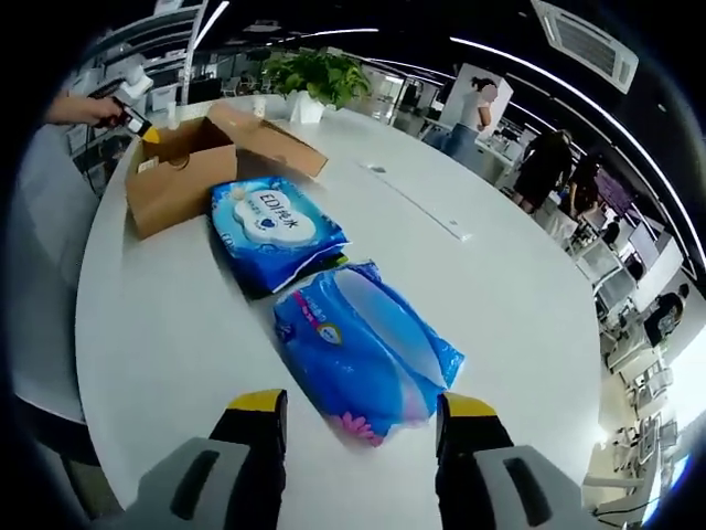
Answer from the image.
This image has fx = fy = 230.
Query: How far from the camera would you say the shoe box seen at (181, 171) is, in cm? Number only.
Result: 19.1
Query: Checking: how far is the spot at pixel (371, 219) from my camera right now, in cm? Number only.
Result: 34.2
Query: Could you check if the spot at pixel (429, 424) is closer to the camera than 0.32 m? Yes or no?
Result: Yes.
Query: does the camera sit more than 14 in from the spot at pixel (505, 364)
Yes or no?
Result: No.
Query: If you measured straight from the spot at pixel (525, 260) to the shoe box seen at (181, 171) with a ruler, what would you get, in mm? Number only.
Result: 639
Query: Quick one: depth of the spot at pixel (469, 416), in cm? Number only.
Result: 7.8
